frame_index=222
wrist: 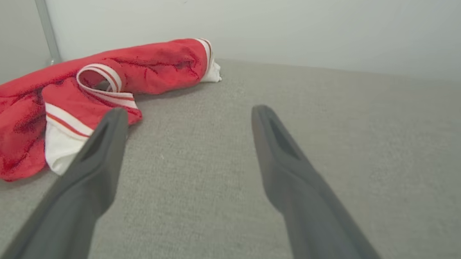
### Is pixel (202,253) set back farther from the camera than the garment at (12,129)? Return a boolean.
False

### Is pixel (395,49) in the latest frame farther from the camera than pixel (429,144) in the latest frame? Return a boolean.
True

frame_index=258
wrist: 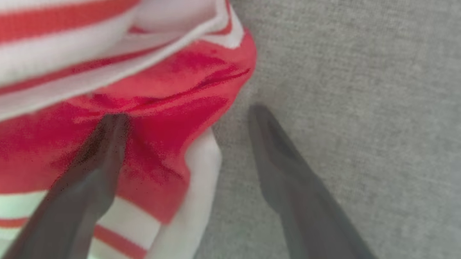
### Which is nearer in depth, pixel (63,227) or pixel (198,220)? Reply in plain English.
In the comparison between pixel (63,227) and pixel (198,220), the closer to the camera is pixel (63,227).

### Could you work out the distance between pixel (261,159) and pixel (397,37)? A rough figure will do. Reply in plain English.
The distance separating pixel (261,159) and pixel (397,37) is roughly 0.05 m.

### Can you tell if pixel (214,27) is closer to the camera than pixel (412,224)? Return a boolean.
True

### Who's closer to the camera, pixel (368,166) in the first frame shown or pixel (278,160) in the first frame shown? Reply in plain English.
Between pixel (368,166) in the first frame shown and pixel (278,160) in the first frame shown, the one more in the foreground is pixel (278,160) in the first frame shown.

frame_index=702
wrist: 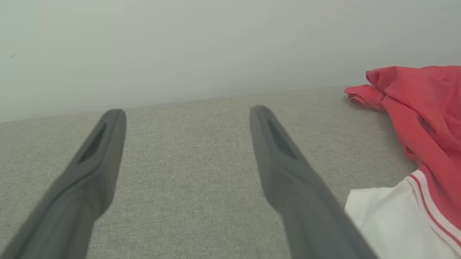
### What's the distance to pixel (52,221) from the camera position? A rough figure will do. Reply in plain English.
Looking through the camera, pixel (52,221) is about 0.07 m away.

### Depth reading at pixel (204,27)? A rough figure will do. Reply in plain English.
Pixel (204,27) sits 0.56 m from the camera.

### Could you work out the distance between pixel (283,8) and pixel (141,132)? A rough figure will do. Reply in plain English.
The direct distance between pixel (283,8) and pixel (141,132) works out to 0.36 m.

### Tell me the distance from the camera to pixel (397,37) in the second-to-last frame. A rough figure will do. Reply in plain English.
Seen from the camera, pixel (397,37) in the second-to-last frame lies at a depth of 0.09 m.

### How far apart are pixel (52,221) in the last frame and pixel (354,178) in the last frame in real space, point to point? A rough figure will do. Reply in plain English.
A string stretched from pixel (52,221) in the last frame to pixel (354,178) in the last frame would measure 0.29 m.

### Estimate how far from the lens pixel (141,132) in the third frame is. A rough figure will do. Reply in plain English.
Relative to the camera, pixel (141,132) in the third frame sits at a depth of 0.38 m.

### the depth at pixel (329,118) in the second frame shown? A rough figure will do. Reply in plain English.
Pixel (329,118) in the second frame shown is at a depth of 0.09 m.

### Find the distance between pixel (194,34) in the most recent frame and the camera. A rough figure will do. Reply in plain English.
Measured from the camera, pixel (194,34) in the most recent frame is 0.56 m away.

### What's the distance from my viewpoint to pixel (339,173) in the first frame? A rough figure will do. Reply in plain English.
From where the picture was taken, pixel (339,173) in the first frame is about 0.28 m away.

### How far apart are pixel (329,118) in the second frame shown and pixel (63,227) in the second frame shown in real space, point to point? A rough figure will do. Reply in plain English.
As the crow flies, pixel (329,118) in the second frame shown to pixel (63,227) in the second frame shown is 0.07 m.

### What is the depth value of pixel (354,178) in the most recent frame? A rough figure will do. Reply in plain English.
The camera is separated from pixel (354,178) in the most recent frame by 0.31 m.

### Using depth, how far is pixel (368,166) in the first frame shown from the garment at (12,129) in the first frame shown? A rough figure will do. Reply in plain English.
A string stretched from pixel (368,166) in the first frame shown to the garment at (12,129) in the first frame shown would measure 0.33 m.

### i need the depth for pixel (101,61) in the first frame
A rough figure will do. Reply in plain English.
Measured from the camera, pixel (101,61) in the first frame is 0.32 m away.

